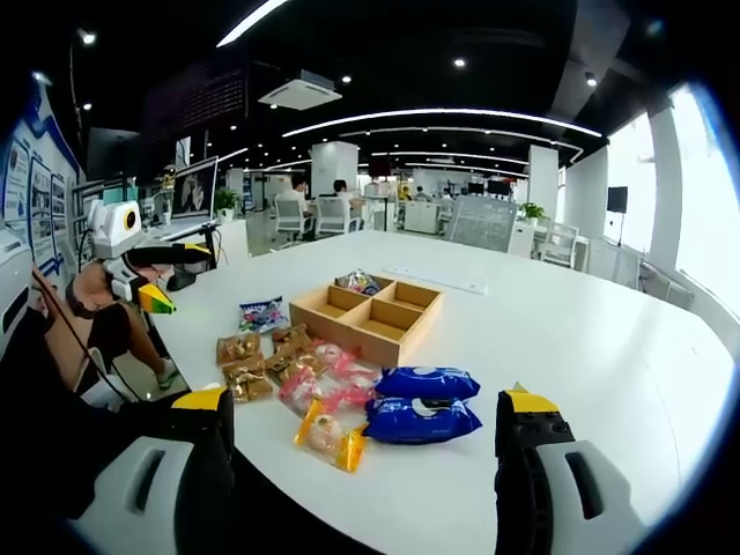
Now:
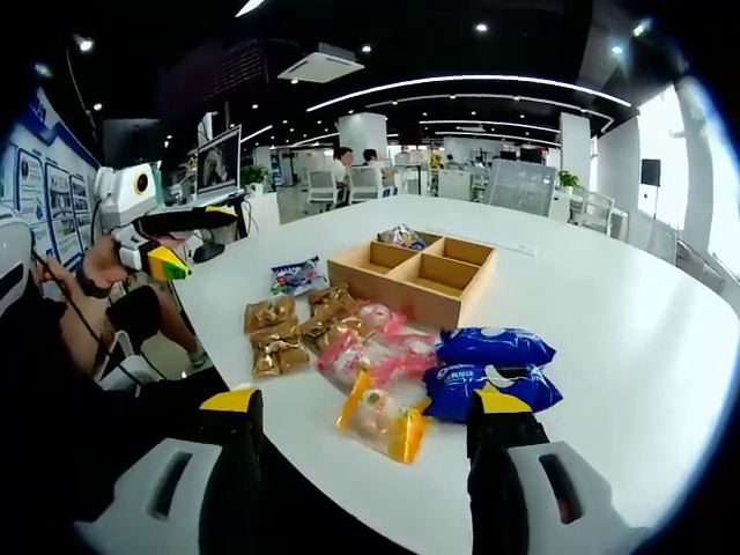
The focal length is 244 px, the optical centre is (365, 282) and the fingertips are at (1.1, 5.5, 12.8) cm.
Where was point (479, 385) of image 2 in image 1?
[406, 414]
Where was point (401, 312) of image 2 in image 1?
[351, 351]
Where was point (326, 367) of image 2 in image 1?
[286, 396]
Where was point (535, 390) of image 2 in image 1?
[455, 419]
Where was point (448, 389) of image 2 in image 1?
[381, 416]
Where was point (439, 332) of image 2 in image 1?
[381, 369]
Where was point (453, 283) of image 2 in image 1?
[400, 325]
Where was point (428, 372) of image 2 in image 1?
[368, 403]
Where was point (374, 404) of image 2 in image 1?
[323, 426]
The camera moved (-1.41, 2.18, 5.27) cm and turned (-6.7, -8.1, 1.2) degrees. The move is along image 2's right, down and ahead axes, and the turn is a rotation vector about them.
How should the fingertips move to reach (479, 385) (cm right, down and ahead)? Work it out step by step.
Same point in image 1: (406, 414)
Lens distortion: too large to triangulate
Estimated depth ≈ 15.1 cm
Right of the camera ≈ 8.2 cm
Down from the camera ≈ 7.5 cm
From the fingertips = (right, down, depth) − fingertips = (8.2, 7.5, 15.1) − (1.1, 5.5, 12.8) = (7.1, 2.0, 2.3) cm
Would closing now pinch that exact spot? no
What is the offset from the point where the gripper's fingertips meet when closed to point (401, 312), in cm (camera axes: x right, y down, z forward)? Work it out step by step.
Same point in image 1: (351, 351)
Lens distortion: too large to triangulate
Estimated depth ≈ 29.5 cm
Right of the camera = (x − centre x) × depth ÷ focal length = (401 − 365) × 29.5 ÷ 244 = 4.4 cm
Down from the camera = (y − centre y) × depth ÷ focal length = (312 − 282) × 29.5 ÷ 244 = 3.6 cm
From the fingertips = (right, down, depth) − fingertips = (4.4, 3.6, 29.5) − (1.1, 5.5, 12.8) = (3.3, -1.9, 16.7) cm
Would closing now pinch that exact spot? no
